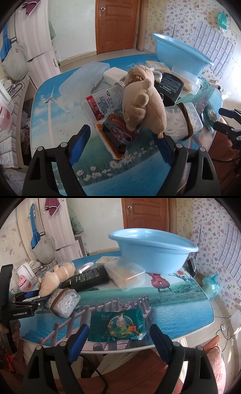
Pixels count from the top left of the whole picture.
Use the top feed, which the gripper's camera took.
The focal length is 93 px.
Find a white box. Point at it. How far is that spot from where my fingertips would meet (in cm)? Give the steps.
Where the fingertips would meet: pixel (121, 125), depth ≈ 13.1 cm
White box: pixel (114, 75), depth ≈ 17.6 cm
Ahead = object depth - fingertip depth = 17.6 - 13.1 = 4.5 cm
Right of the fingertips ≈ -1.2 cm
Down from the fingertips ≈ -8.5 cm
Straight-line distance = √(ahead² + right² + down²) = √(4.5² + (-1.2)² + (-8.5)²) = 9.7 cm
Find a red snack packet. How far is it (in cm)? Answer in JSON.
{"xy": [118, 136], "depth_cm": 9.9}
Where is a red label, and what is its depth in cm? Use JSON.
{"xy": [94, 108], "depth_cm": 12.1}
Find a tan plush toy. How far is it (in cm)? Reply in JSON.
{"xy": [143, 103], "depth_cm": 8.4}
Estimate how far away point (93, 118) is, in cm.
12.5
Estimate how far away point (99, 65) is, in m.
0.192
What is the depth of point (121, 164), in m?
0.098
